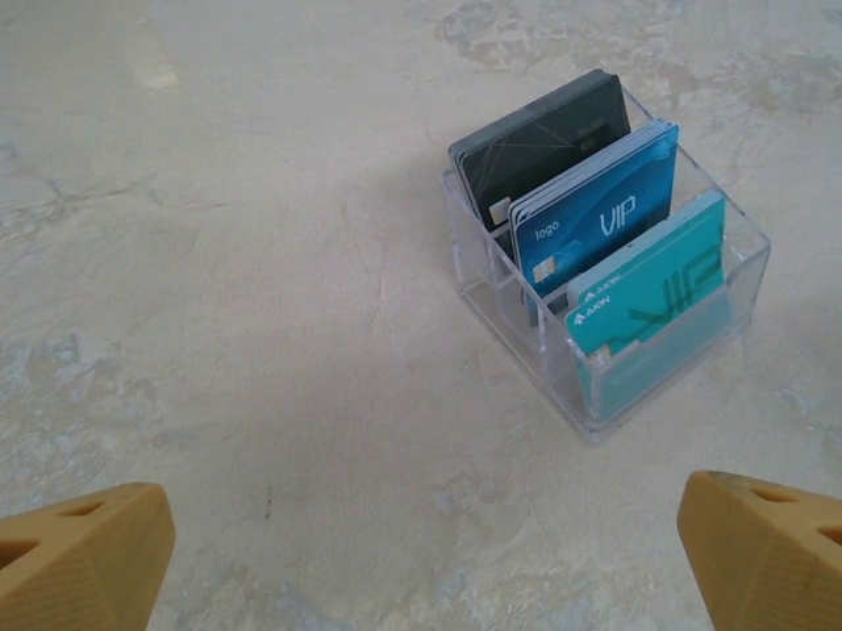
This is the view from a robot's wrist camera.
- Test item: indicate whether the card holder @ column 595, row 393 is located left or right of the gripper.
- The card holder @ column 595, row 393 is positioned to the gripper's right.
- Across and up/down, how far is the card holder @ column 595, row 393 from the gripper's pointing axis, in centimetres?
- To center the card holder @ column 595, row 393 on the tool axis, the gripper moves 7 cm right and 4 cm down.
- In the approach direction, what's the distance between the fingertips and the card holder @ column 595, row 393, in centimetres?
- To be level with the card holder @ column 595, row 393, the gripper must still advance 10 cm.
